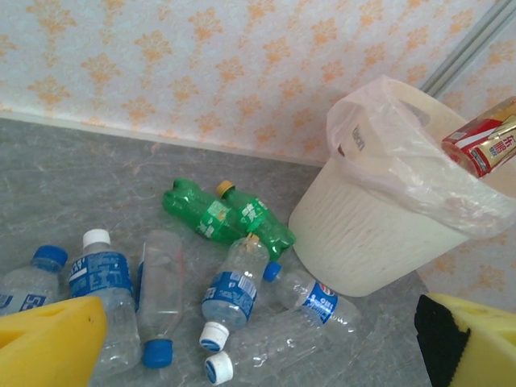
Query: tool tip to the bin near [364, 242], distance please
A rough figure will do.
Result: 41 cm
Query: From where this photo was taken, how far away is the green bottles near [226, 214]? A rough figure will do.
Result: 48 cm
Query: From the wrist camera view, is the green bottles near [226, 214] on the gripper's left side? Reply YES or NO.
Result: YES
